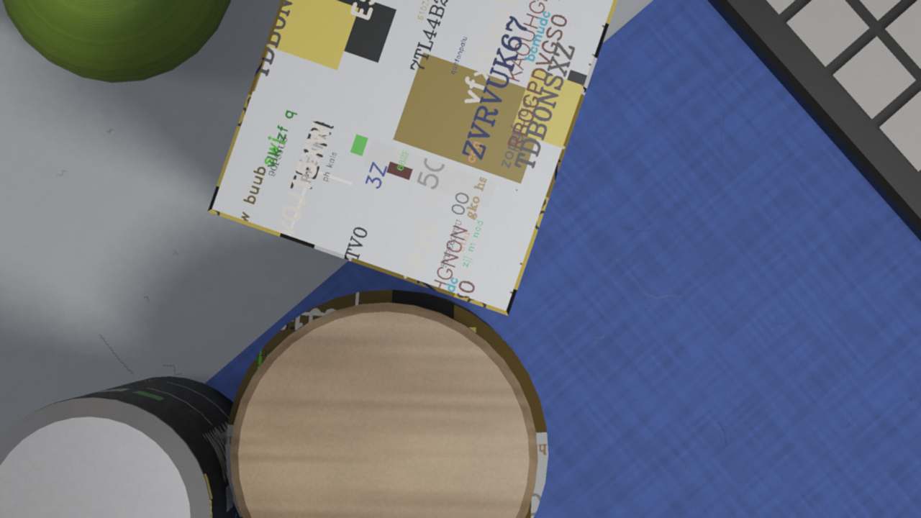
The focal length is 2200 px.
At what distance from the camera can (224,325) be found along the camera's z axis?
615 millimetres

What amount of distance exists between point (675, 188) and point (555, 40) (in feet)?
0.571

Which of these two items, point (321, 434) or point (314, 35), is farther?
point (321, 434)

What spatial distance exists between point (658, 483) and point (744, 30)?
5.02 inches

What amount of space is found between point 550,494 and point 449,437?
12.7 centimetres

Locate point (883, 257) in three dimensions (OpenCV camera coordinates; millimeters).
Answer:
(118, 0, 614)

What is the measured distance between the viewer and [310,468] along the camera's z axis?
1.616 feet

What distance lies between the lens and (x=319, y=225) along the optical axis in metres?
0.447

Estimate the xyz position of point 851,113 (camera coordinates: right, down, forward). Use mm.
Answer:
(107, -40, 601)

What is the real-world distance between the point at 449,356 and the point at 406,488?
0.102ft

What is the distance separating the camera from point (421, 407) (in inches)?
19.39

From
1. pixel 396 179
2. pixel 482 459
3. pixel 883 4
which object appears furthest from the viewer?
pixel 883 4

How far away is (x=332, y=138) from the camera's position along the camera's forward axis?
17.61 inches

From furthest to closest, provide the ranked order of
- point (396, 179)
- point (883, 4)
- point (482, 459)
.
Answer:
point (883, 4)
point (482, 459)
point (396, 179)

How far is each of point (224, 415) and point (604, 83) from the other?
14.2 cm

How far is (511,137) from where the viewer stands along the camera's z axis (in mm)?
447

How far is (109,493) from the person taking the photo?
0.480 metres

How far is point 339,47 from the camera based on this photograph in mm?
448

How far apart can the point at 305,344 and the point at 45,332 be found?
0.146m

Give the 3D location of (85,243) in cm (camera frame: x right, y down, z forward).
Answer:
(-10.5, -0.4, 61.5)

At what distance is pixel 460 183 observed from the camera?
447 millimetres
